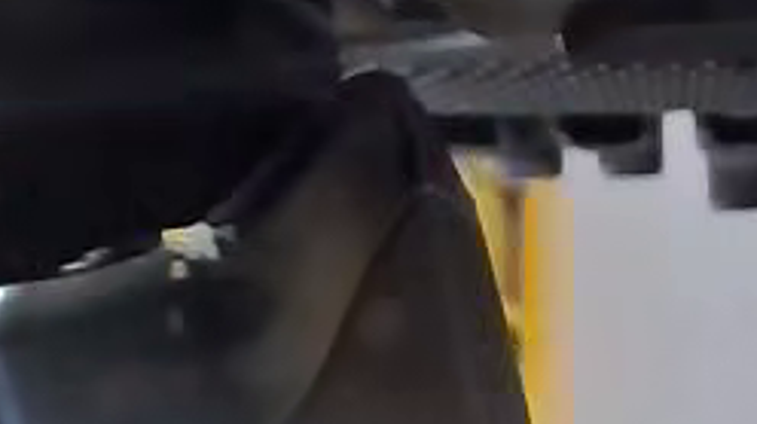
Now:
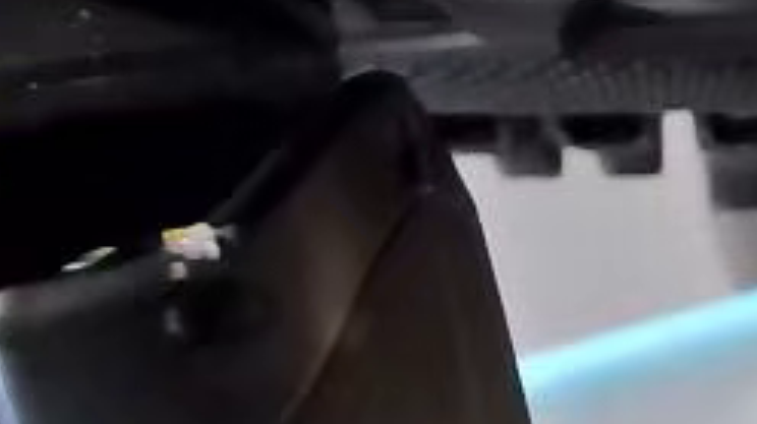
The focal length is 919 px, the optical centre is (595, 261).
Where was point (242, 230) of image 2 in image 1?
on the gripper
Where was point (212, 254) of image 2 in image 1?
on the gripper
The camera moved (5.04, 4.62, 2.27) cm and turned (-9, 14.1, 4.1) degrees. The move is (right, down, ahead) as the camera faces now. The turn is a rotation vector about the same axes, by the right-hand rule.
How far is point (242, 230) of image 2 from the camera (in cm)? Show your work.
Match in image 1: it moves with the camera, so can't triangulate
Depth by eye ~ 5.7 cm
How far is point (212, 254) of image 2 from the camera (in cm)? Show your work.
Match in image 1: it moves with the camera, so can't triangulate
Depth by eye ~ 5.5 cm
